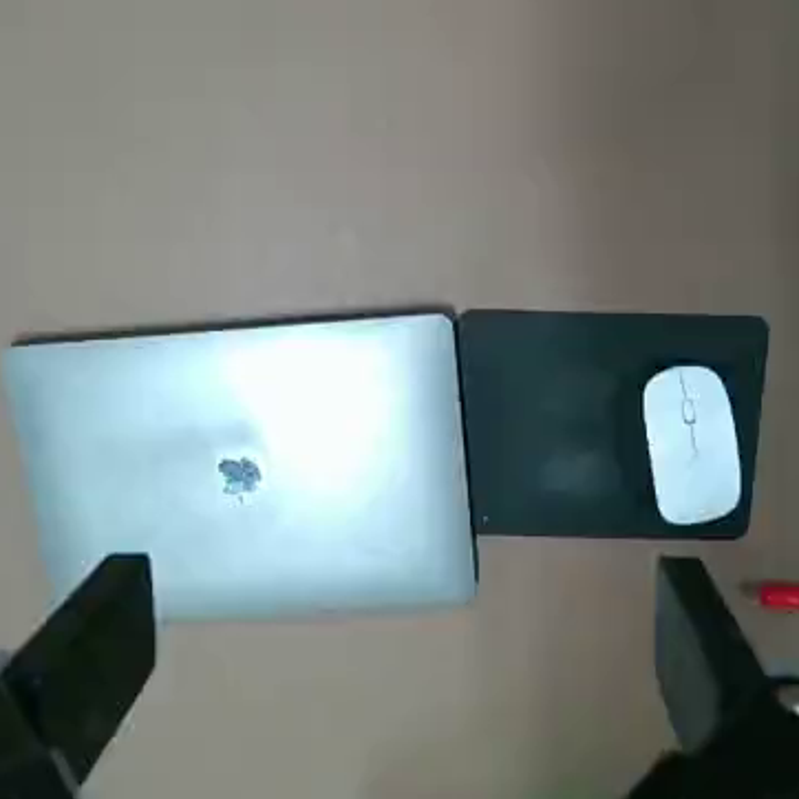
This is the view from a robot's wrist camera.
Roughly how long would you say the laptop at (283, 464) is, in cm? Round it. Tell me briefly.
The estimate for the length of the laptop at (283, 464) is 31 cm.
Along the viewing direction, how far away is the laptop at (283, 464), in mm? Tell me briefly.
The camera sees the laptop at (283, 464) at a depth of 589 mm.
